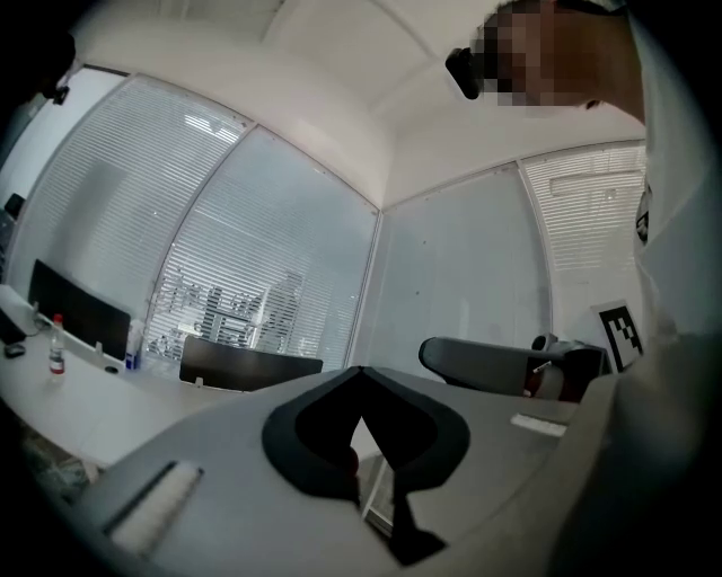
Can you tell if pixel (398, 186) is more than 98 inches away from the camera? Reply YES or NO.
NO
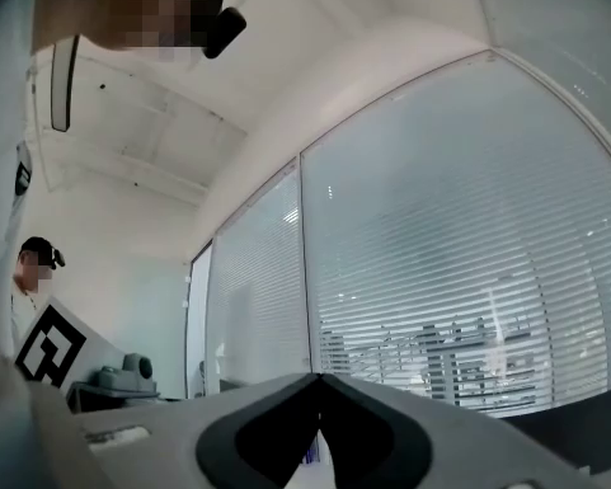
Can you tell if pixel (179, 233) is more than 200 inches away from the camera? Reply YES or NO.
NO
